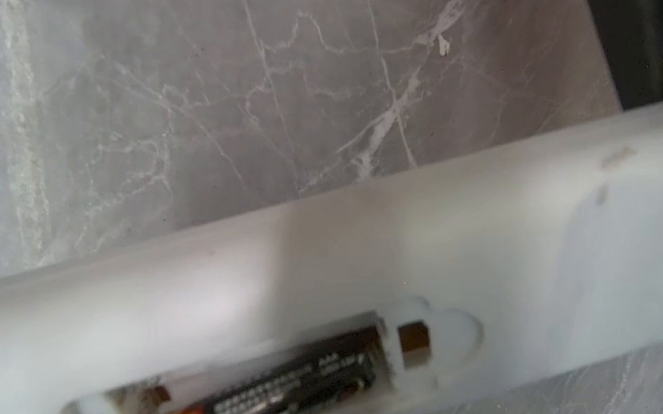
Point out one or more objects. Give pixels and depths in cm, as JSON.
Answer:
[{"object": "remote control", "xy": [353, 261], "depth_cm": 7.1}, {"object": "batteries", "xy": [266, 406], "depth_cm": 8.2}]

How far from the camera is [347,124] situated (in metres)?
0.19

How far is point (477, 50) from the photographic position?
0.21 m

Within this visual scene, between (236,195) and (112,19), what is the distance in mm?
66

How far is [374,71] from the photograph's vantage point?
0.630 feet

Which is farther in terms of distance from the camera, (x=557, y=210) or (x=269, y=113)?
(x=269, y=113)

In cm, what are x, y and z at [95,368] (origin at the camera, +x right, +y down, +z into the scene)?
(-3.5, 2.3, 7.0)

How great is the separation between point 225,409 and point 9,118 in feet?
0.40

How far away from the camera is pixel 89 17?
0.16m

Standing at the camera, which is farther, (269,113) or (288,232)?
(269,113)

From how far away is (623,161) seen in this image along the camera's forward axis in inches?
2.81

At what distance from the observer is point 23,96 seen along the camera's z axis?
15.2 cm

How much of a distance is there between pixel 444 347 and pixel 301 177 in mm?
114

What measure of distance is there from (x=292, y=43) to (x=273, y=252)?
12.6 centimetres

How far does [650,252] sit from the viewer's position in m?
0.08

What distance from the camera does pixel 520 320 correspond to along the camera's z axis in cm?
8.0

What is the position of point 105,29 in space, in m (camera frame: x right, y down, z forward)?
(-0.072, -0.053, 0.158)

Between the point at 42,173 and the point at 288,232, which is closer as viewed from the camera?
the point at 288,232
